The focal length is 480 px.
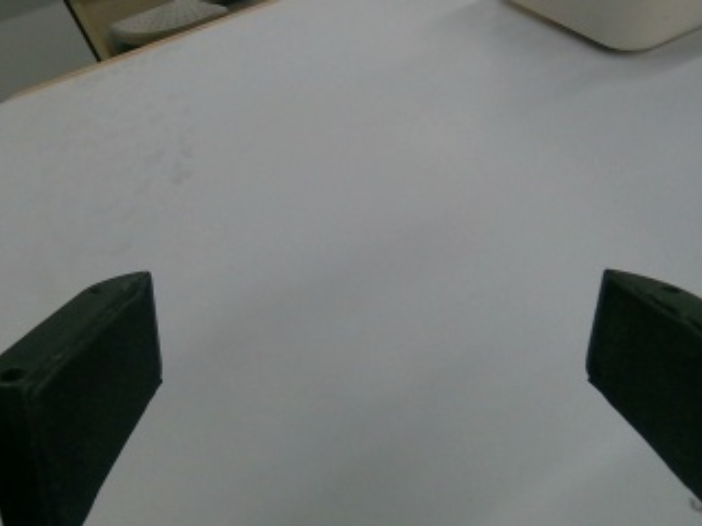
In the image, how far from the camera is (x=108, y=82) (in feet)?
1.136

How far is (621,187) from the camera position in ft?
0.708

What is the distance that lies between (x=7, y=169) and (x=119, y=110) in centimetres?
8.0

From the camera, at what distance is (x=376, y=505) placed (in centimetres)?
14.5

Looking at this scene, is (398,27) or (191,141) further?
(398,27)

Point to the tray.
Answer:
(626,16)

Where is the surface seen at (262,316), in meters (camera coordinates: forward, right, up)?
(0.195, -0.037, -0.022)

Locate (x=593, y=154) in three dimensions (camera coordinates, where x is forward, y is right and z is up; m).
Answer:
(0.232, 0.114, 0.051)

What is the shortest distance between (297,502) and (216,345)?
6.9 centimetres

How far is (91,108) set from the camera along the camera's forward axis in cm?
32.4

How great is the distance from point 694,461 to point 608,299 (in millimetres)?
29

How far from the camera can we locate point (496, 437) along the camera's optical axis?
0.504 feet

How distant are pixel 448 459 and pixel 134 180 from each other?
0.220m

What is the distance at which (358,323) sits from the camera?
0.614ft

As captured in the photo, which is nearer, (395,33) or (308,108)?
(308,108)

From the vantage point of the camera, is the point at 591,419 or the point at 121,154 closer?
the point at 591,419

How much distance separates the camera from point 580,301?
0.182 m

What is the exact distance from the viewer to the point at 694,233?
19.6 centimetres
